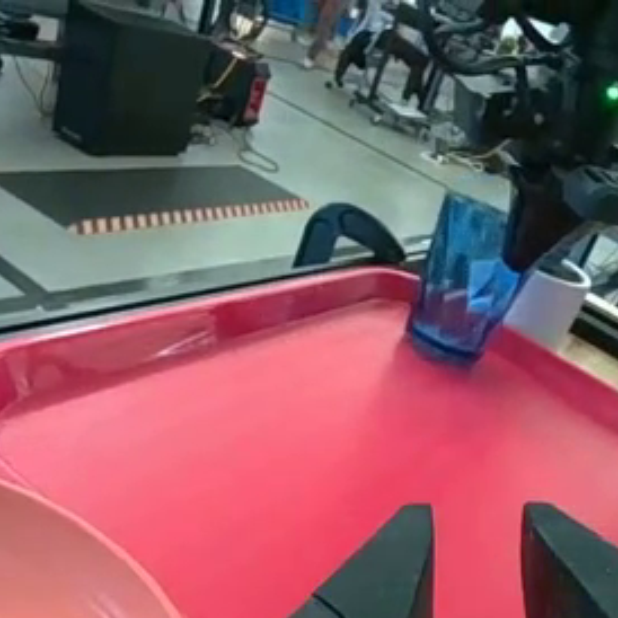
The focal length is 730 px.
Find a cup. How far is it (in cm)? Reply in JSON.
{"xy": [470, 283], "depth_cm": 54.5}
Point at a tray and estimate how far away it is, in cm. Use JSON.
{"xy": [228, 425], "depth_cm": 40.6}
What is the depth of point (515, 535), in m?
0.420
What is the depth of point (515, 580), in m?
0.383
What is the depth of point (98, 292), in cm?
226.1
